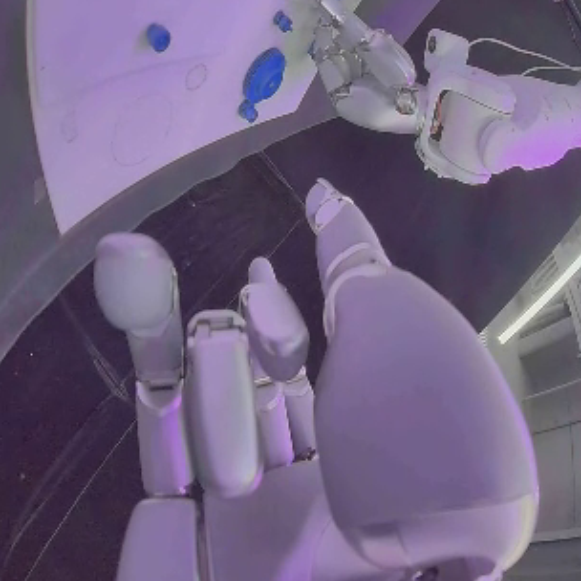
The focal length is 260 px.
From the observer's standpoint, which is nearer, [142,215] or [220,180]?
[142,215]

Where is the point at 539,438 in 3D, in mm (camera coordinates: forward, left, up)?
(1732, -2655, -1303)

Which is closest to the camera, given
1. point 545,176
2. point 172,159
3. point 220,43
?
point 220,43

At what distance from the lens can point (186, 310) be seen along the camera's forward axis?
2.416 feet

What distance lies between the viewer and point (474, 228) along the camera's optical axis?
933mm

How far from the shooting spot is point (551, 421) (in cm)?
166.5

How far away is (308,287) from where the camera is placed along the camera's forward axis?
3.068ft

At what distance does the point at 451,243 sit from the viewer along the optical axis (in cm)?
98.7

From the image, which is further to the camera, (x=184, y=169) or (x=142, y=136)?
(x=184, y=169)

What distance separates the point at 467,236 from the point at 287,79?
1.00 metres

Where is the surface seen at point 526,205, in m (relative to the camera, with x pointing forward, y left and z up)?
(0.817, -1.042, 0.331)

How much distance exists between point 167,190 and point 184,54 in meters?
0.16

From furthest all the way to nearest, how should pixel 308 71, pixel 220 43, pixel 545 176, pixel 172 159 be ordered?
1. pixel 545 176
2. pixel 308 71
3. pixel 172 159
4. pixel 220 43

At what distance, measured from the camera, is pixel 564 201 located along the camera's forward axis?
74.5cm

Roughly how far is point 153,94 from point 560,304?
12.036 ft

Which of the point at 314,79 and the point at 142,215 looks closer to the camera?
the point at 142,215

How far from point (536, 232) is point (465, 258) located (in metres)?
0.40

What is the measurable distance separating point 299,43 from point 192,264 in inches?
23.87

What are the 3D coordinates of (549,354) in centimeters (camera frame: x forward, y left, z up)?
(191.0, -290.6, -56.7)

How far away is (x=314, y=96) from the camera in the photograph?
1.485 ft

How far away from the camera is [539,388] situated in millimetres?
1876

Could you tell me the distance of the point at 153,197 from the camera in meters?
0.29

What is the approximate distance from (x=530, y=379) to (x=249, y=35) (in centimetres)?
343.4
